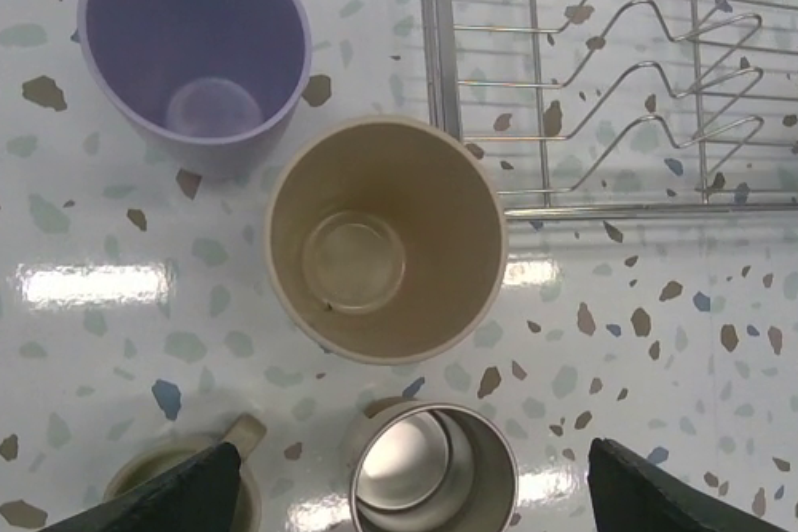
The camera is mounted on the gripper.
Quick one: lateral offset from the jaws to the beige cup at (383, 218), in inches? Digits only. Use signs: + is left.
=> +1
Determine if the end effector, advanced 3 inches along its pointing direction, would still be short of the metallic cup at (433, 468). (yes/no)
=> yes
In this wrist-cam shot, is the lavender cup at (195, 45) on the left or the right side of the fingers?
=> left
What's the along-axis gap between the gripper tips and the beige cup at (383, 218), in inches? Digits only.
=> 7
